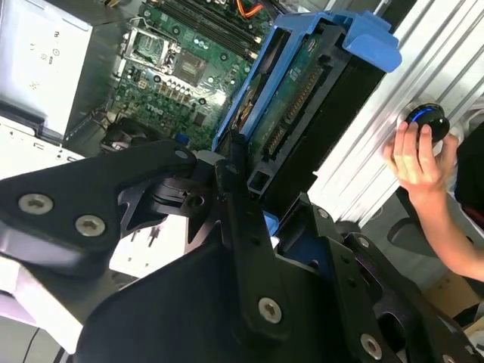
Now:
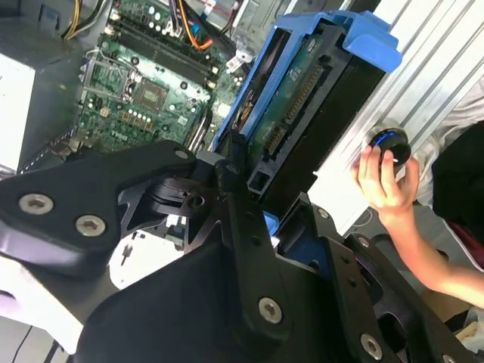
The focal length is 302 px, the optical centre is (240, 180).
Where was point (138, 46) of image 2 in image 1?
[180, 15]
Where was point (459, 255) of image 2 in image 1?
hidden
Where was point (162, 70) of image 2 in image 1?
[203, 41]
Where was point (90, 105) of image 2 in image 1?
[128, 77]
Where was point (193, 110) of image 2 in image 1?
[232, 82]
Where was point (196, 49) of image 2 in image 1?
[240, 17]
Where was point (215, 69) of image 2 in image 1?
[258, 38]
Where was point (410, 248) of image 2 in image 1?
[438, 230]
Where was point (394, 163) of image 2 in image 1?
[432, 138]
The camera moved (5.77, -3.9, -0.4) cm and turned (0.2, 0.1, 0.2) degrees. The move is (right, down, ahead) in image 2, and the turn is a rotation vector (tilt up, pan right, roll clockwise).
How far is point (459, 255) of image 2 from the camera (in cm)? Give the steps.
Same point in image 1: hidden, so can't triangulate
Estimated depth ≈ 179.5 cm
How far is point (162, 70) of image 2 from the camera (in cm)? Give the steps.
Same point in image 1: (203, 41)
Lens distortion: small
With the camera's turn undone = (203, 41) rotated by (-0.2, -0.1, -0.2) degrees = (202, 42)
Disparity in x = 202 - 162 = 40 px
Pixels from centre = 202 - 240 = -38 px
Depth = (focal length * move right - pixels from centre * move ahead) / disparity = (302 * 5.77 - (-38) * (-0.4)) / 40 = (1742.54 - 15.2) / 40 = 1727.34 / 40 = 43.2 cm
